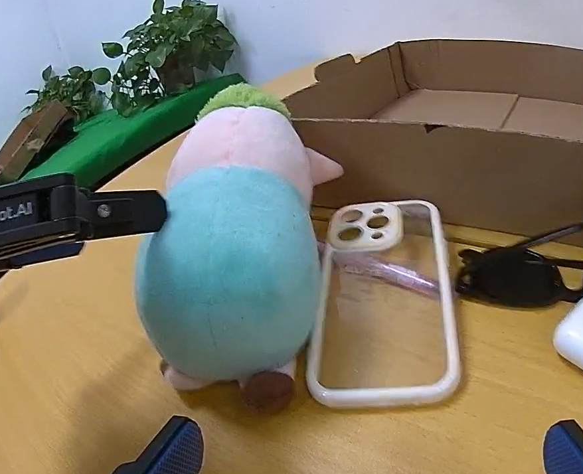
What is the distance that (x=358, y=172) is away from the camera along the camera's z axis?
27.6 cm

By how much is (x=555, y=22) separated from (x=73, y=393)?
1031mm

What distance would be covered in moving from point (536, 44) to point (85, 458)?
581 millimetres

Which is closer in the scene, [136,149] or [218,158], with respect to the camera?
[218,158]

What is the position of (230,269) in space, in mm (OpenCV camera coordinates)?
(-24, 12, 162)

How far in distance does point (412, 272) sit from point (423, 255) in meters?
0.018

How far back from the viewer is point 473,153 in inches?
8.40

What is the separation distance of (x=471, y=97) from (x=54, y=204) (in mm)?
490

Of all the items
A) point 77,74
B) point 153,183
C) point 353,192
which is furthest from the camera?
point 77,74

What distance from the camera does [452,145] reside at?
0.719 ft

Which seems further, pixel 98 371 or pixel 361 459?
pixel 98 371

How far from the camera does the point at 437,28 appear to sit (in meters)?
0.860

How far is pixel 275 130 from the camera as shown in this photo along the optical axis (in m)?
0.221

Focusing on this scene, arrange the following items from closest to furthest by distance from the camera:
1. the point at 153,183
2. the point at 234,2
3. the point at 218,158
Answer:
1. the point at 218,158
2. the point at 153,183
3. the point at 234,2

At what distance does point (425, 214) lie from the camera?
0.832 feet

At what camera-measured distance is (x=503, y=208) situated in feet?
0.734

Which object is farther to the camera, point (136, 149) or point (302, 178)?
point (136, 149)

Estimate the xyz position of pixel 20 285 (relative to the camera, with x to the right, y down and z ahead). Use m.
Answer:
(-0.294, 0.038, 0.367)

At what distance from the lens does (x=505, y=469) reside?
11.7 cm

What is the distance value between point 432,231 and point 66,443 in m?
0.250

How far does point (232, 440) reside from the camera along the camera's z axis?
0.165 metres

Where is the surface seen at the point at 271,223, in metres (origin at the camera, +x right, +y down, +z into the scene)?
(-0.008, -0.006, 0.175)

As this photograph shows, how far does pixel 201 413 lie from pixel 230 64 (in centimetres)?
131.5
